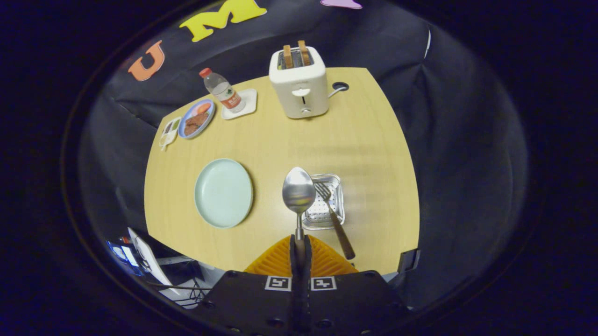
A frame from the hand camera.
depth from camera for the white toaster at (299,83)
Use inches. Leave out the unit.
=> 10
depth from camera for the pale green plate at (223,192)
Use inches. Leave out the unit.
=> 15
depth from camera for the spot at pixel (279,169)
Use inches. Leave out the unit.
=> 15
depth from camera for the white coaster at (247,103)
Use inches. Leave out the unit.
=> 18
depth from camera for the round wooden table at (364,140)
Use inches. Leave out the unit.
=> 15
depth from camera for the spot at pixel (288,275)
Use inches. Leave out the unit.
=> 3
